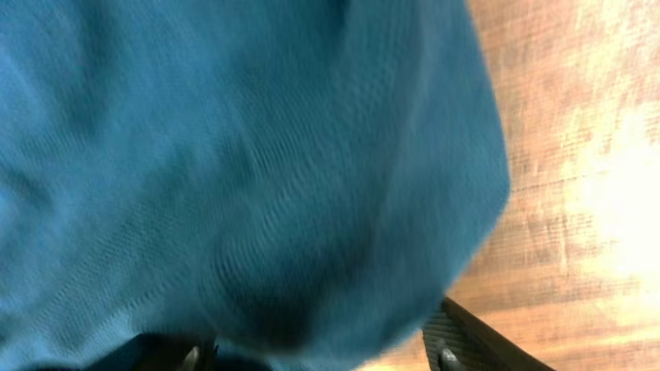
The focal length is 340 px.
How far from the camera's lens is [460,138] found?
0.253ft

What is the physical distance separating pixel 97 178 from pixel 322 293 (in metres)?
0.074

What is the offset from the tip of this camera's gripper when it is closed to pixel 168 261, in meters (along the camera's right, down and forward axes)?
(-0.047, -0.012, 0.004)

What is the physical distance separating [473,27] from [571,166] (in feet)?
0.128

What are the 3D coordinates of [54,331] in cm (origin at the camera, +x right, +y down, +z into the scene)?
(-9.9, 5.3, 12.0)

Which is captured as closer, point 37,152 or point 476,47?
point 476,47

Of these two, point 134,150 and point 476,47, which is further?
point 134,150

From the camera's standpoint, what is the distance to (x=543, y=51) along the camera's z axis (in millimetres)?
69

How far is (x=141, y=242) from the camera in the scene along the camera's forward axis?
10.1 cm

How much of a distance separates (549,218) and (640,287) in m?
0.030

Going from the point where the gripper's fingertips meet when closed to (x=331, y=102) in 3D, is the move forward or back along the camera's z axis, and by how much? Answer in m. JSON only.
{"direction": "back", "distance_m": 0.019}

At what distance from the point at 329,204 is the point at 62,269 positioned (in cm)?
9.9

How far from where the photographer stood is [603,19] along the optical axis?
0.066 meters

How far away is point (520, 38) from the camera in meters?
0.069

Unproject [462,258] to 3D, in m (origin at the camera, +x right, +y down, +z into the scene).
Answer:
(0.036, 0.019, 0.088)

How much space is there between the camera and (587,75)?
2.73 inches

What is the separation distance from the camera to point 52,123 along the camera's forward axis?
3.68 inches

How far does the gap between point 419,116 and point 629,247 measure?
0.200ft

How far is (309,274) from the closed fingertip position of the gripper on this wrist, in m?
0.013

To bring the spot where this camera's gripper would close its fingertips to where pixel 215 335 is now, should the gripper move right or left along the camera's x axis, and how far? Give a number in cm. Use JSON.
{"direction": "left", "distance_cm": 3.1}

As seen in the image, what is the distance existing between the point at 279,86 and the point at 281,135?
0.038 feet

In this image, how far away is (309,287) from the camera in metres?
0.090

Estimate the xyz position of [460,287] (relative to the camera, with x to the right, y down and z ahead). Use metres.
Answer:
(0.037, 0.028, 0.092)

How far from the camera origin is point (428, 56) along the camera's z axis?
0.069m

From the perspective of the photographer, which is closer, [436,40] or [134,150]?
[436,40]
